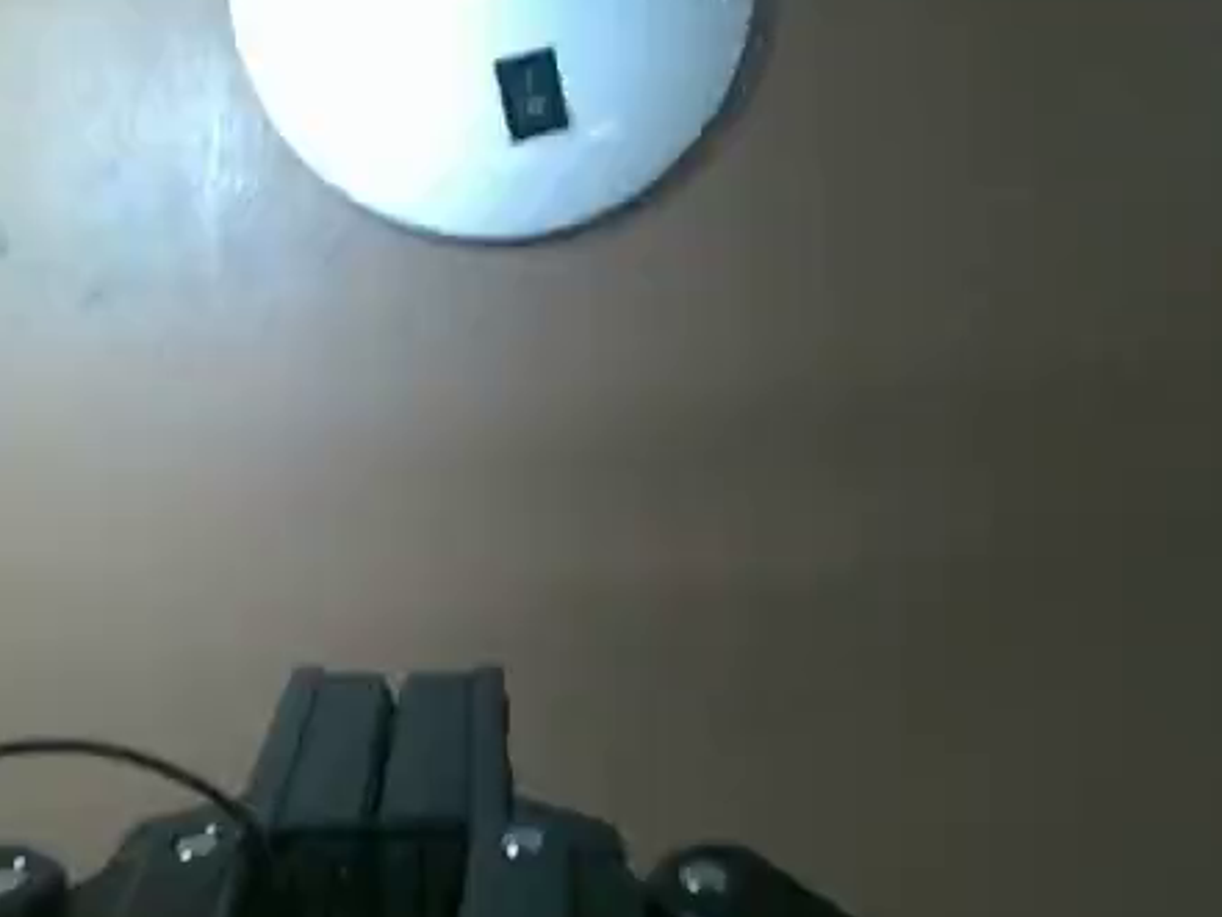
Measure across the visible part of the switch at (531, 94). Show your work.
Real size ≈ 2.1 cm
Edge pixels: (523, 55), (540, 133)
Apparent size = √((540 - 523)² + (133 - 55)²) = 80 px
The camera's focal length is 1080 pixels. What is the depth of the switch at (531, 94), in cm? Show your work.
Distance = focal length · real size / apparent size = 1080 · 2.1 / 80 = 28.4 cm
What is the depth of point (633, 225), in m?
0.298
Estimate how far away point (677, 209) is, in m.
0.297
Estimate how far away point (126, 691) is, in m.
0.309
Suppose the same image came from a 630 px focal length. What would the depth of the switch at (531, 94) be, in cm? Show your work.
Distance = focal length · real size / apparent size = 630 · 2.1 / 80 = 16.5 cm
